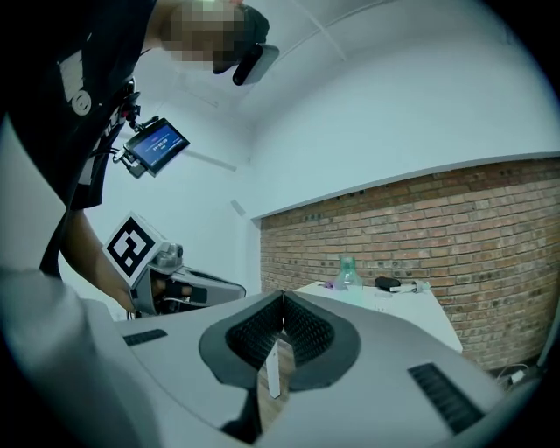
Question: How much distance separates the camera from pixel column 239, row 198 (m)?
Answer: 1.675

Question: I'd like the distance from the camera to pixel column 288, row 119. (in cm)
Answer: 133.7

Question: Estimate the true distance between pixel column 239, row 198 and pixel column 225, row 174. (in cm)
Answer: 37.1

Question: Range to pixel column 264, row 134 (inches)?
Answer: 65.7

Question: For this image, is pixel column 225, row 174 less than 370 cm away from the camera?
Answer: Yes.

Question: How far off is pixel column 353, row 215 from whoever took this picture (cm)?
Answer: 91.5

